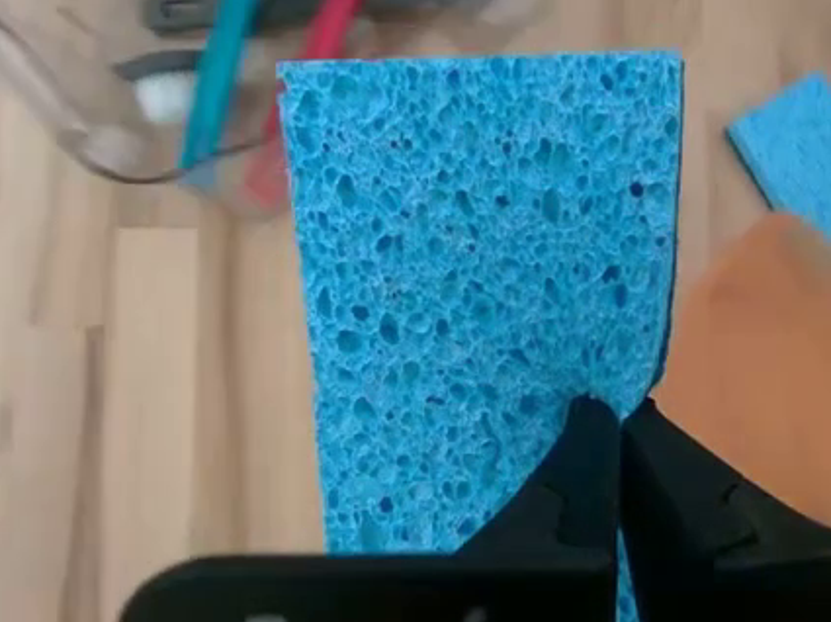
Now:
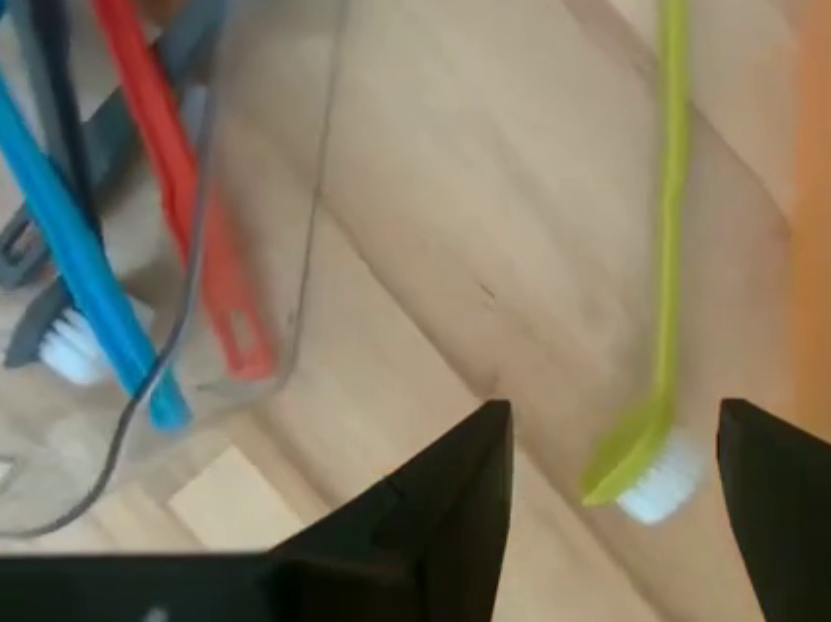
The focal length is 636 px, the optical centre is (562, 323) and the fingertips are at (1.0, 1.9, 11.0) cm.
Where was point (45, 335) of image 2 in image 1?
[153, 74]
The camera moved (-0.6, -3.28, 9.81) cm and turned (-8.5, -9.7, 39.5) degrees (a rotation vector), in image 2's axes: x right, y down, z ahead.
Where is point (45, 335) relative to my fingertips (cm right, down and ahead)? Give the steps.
Match in image 1: (153, 74)
Lens distortion: small
Without the rotation = (153, 74) rotated by (8.5, 9.7, -39.5) degrees = (187, 269)
Shift in x = 187 - 45 = 142 px
Pixels from centre = 187 - 562 = -375 px
Depth = (focal length * move right - pixels from centre * move ahead) / shift = (636 * (-0.6) - (-375) * 9.81) / 142 = (-381.6 - (-3678.75)) / 142 = 3297.15 / 142 = 23.2 cm
Right of the camera ~ -19.1 cm
Down from the camera ~ 0.5 cm
Offset = (right, down, depth) - fingertips = (-19.1, 0.5, 23.2) - (1.0, 1.9, 11.0) = (-20.1, -1.4, 12.2) cm
Is that point where the fingertips would close? no
